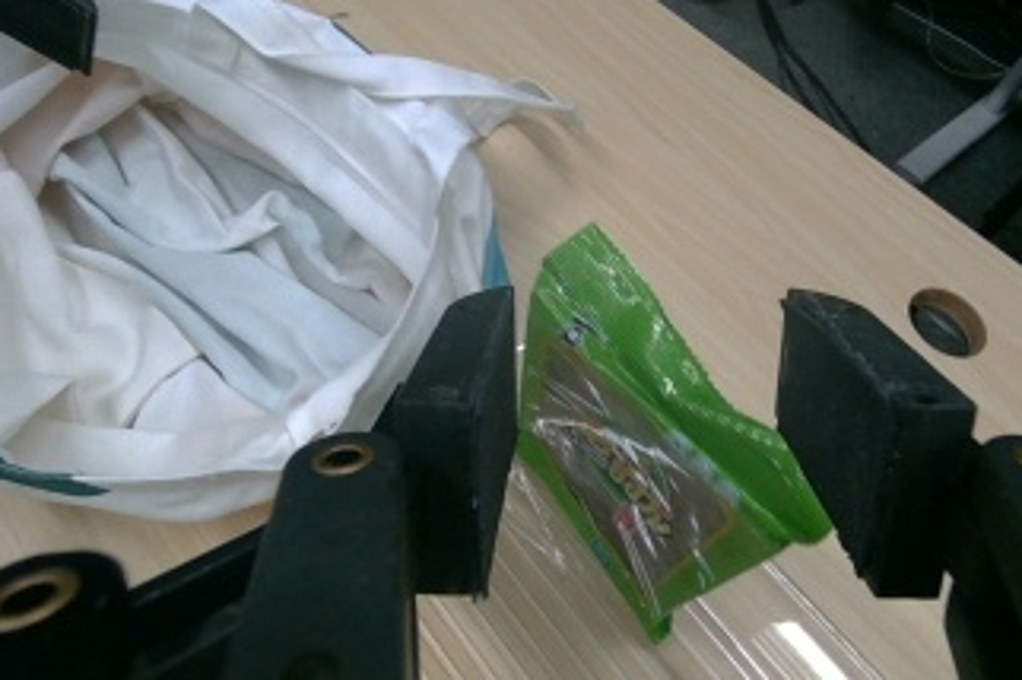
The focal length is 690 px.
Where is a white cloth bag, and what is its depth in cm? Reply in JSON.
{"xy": [204, 233], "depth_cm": 35.3}
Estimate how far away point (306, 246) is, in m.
0.349
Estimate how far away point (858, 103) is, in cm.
148.8
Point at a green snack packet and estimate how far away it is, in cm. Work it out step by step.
Pixel: (671, 478)
Endpoints: (534, 288), (740, 570)
Apparent size = √((740 - 534)² + (570 - 288)²) = 349 px
Real size ≈ 10.9 cm
Distance from the camera = focal length · real size / apparent size = 690 · 10.9 / 349 = 21.6 cm
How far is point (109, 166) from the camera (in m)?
0.364
